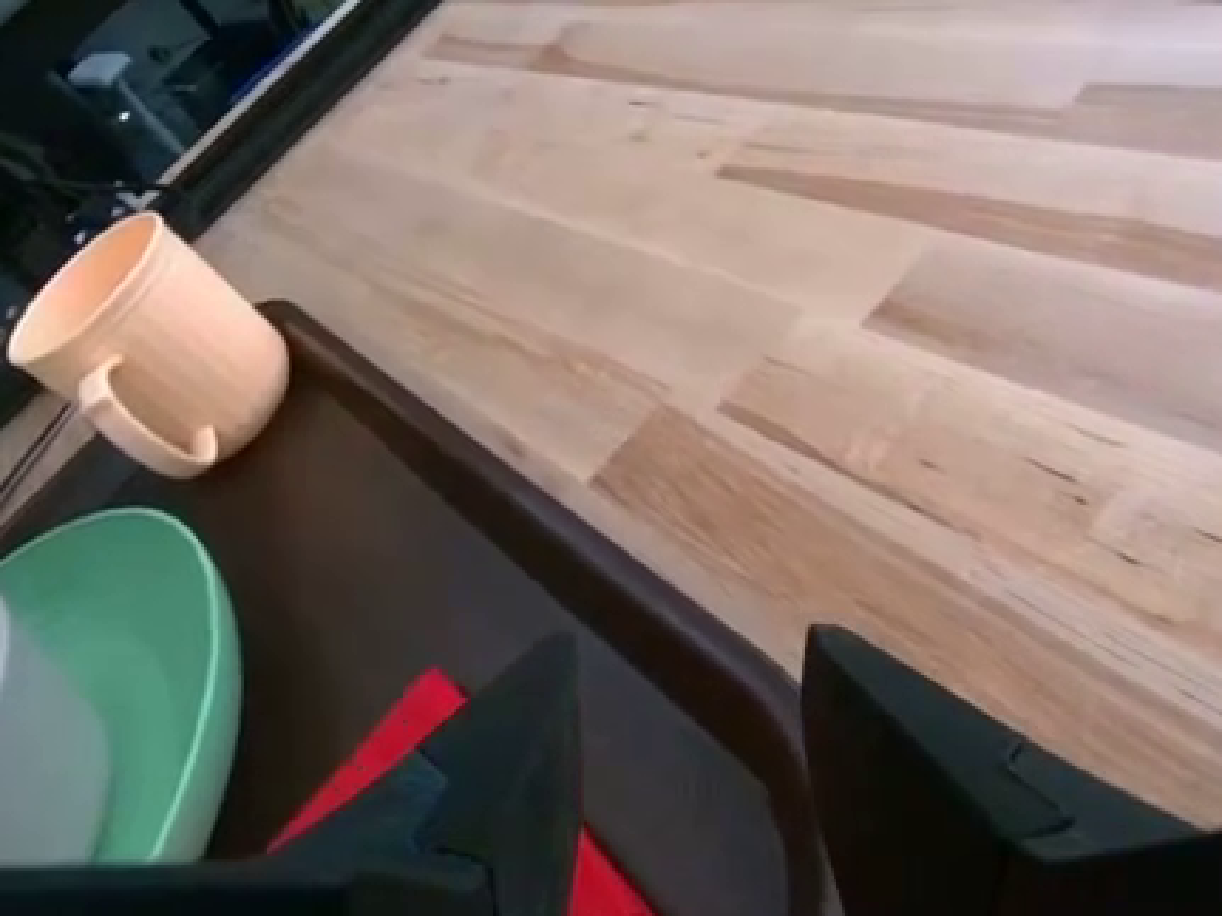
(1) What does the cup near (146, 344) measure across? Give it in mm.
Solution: Approx. 117 millimeters.
